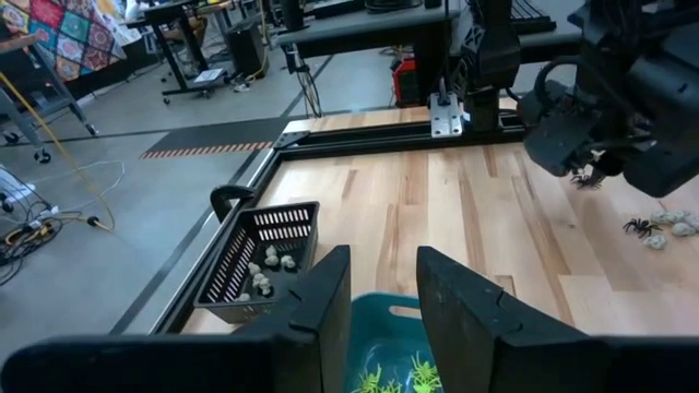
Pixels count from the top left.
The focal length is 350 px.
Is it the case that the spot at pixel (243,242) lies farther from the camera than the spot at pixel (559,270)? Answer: yes
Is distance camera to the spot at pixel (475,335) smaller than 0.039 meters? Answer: no
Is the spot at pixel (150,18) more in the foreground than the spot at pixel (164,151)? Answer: no
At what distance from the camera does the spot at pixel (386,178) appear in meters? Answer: 0.558
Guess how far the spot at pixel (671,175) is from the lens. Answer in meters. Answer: 0.319
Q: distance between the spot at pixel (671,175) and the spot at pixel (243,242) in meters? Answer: 0.459
